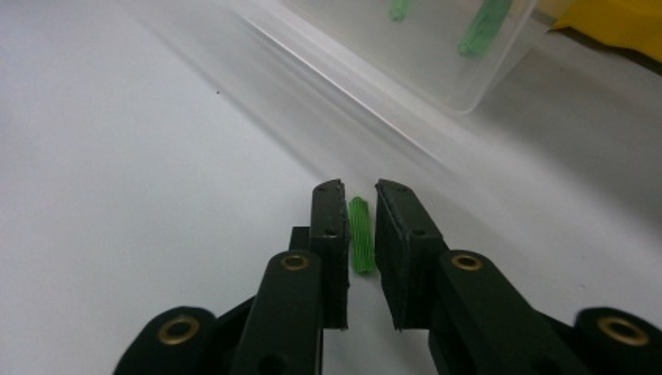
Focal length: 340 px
The distance between the camera and the small green ribbed plug at pixel (359, 235) comes out to 10.2 centimeters.
In the comparison between pixel (509, 357) and pixel (270, 205), the closer to the camera is pixel (509, 357).
Of pixel (44, 146) and pixel (164, 267), the one nearer the lens is pixel (164, 267).
The offset in depth of pixel (339, 27) relative to pixel (459, 232) is 4.0 centimeters.
